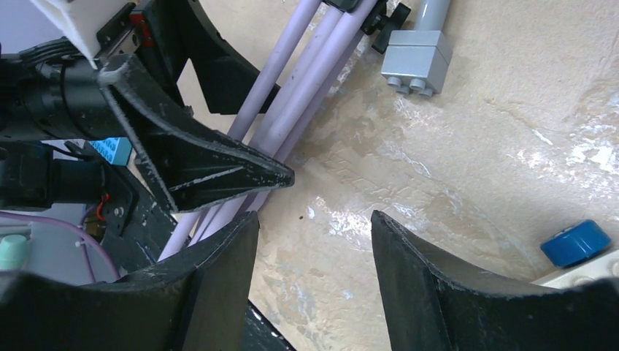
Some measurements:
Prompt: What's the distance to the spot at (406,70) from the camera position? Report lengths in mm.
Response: Around 195 mm

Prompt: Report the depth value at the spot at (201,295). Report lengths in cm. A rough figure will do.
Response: Around 8 cm

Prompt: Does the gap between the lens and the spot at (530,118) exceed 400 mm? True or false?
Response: False

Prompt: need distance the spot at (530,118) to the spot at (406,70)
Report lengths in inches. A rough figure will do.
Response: Around 3 in

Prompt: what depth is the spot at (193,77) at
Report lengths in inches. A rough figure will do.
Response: Around 15 in

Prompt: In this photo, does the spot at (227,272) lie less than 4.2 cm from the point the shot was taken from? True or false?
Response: False

